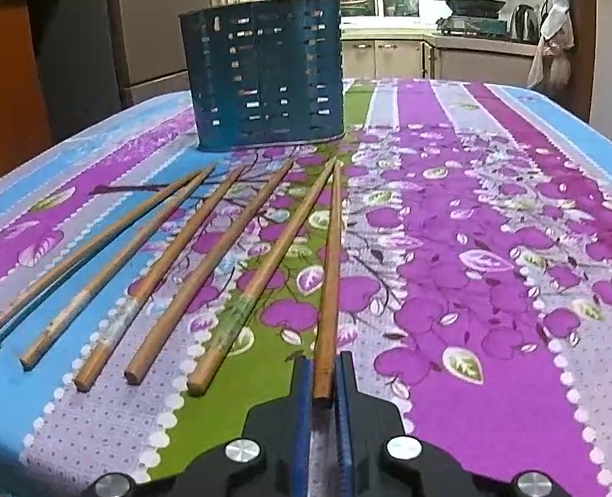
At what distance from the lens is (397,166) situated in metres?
0.32

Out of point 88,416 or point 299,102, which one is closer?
point 88,416

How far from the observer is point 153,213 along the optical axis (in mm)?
284

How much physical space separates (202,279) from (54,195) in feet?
0.84

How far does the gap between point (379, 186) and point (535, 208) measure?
0.363 ft

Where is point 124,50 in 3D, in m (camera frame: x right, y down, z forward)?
(-0.453, -0.495, 0.890)

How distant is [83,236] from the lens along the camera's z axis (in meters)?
0.27

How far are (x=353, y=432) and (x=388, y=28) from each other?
3.47 meters

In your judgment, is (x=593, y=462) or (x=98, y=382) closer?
(x=593, y=462)

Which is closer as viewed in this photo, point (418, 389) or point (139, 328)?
point (418, 389)

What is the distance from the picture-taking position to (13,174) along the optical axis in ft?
1.53

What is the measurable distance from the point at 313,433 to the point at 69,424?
0.09 m

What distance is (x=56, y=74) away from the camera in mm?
969

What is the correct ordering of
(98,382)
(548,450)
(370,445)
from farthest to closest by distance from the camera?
(98,382) > (548,450) > (370,445)

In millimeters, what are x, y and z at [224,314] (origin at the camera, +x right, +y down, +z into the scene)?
(-36, 29, 182)

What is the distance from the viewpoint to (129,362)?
0.523 feet

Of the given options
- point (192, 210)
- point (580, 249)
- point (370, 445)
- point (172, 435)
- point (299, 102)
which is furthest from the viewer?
point (299, 102)

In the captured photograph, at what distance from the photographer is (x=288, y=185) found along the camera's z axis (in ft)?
1.00

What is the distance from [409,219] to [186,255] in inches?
5.19

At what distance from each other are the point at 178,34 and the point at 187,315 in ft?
3.74

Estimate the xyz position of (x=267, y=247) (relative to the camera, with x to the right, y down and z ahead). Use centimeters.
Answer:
(-2.1, -0.1, 23.1)

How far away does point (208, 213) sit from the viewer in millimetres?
270

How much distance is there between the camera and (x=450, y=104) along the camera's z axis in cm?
52.9
